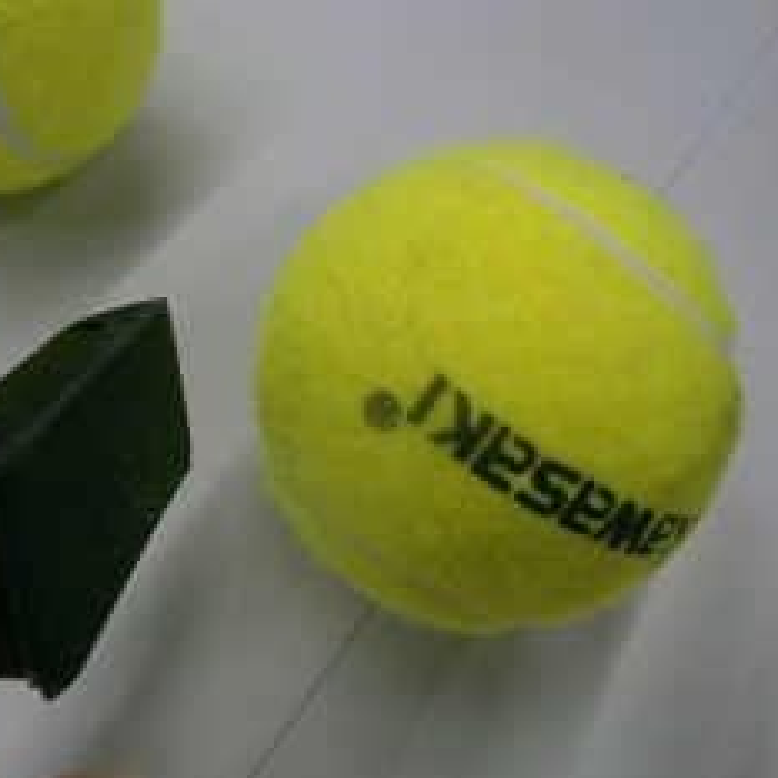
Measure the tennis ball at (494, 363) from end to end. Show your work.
True span ~ 5.7 cm
Edge pixels: (473, 144), (521, 626)
Apparent span = sqrt((521 - 473)**2 + (626 - 144)**2) = 484 px
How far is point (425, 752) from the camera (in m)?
0.11
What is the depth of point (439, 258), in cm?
7.5
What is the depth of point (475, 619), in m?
0.09
